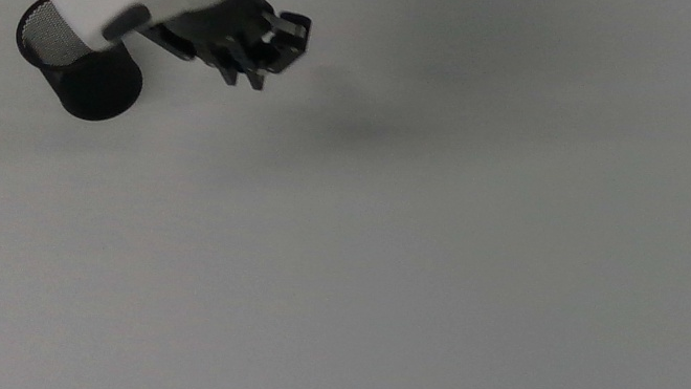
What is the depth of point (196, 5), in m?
0.586
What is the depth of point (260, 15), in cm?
65.8
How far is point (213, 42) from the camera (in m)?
0.644
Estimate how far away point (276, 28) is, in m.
0.682
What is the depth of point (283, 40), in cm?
69.7
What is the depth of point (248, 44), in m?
0.698
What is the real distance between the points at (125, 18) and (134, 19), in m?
0.008
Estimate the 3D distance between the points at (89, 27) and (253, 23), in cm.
12.2
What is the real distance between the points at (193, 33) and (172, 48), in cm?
9.9
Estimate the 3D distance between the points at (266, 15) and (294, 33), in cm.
2.4
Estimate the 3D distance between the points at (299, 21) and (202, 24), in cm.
9.1
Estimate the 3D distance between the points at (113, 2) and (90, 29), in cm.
2.2
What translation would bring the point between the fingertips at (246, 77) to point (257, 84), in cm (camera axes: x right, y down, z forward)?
1.2, 0.8, -1.5
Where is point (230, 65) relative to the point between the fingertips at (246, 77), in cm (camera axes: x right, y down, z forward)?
-0.7, -0.7, -2.2
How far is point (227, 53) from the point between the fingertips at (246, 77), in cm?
3.6
